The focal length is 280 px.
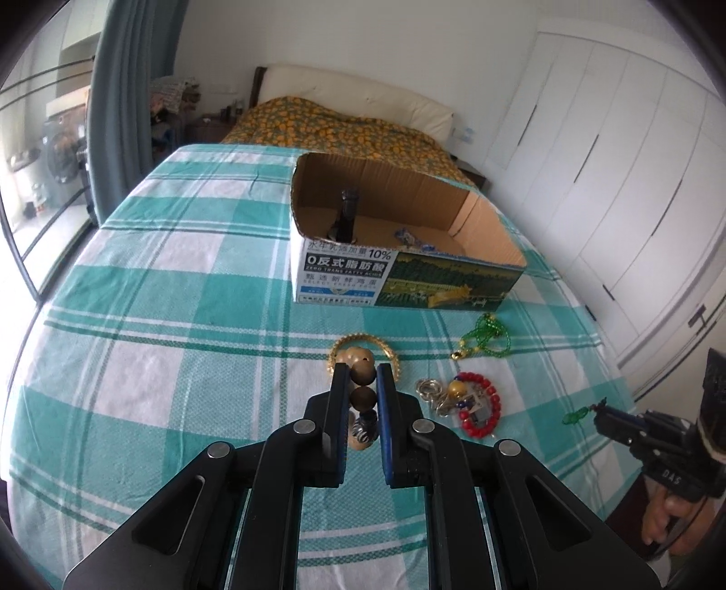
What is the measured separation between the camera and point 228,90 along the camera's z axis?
5.417 feet

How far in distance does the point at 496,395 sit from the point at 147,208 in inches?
20.73

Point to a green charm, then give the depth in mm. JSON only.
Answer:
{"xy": [574, 417], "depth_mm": 252}

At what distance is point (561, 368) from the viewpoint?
1.051 ft

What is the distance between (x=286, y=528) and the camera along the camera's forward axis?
0.130 feet

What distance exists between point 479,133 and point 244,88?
2259 millimetres

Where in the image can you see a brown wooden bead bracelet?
(363, 400)

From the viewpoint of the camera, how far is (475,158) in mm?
2525

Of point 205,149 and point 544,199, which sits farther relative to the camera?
point 544,199

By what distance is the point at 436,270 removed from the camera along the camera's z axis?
27.8cm

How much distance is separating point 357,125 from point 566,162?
1.71 m

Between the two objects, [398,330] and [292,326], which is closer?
[292,326]

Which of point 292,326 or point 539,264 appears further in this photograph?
point 539,264

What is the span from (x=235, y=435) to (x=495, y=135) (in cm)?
321.3

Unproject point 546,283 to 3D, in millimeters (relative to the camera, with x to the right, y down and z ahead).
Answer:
(380, -34, 479)

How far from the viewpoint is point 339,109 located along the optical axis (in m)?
1.83

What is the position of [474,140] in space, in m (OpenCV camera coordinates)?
(1.172, -1.643, 2.371)

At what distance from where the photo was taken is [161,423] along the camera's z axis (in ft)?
0.52

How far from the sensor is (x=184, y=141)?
5.447ft
